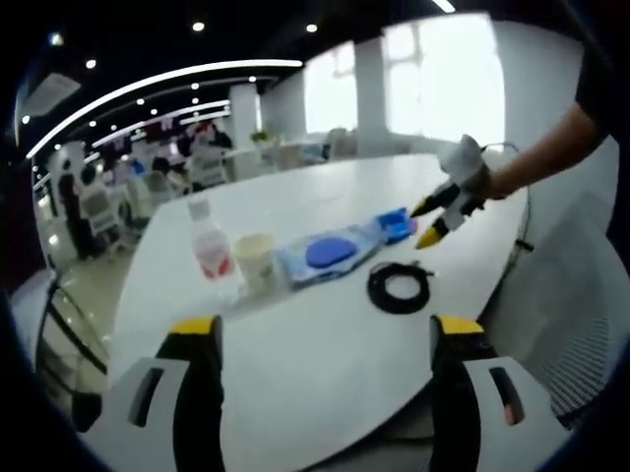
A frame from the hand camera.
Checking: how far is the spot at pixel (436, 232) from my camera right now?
approx. 30.6 centimeters
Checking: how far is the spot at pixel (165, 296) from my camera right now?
approx. 31.1 centimeters
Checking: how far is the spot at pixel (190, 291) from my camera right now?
approx. 33.0 centimeters
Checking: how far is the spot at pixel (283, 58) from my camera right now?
approx. 370.4 centimeters
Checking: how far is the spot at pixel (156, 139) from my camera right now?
approx. 213.3 centimeters
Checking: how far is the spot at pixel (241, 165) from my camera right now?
approx. 287.4 centimeters
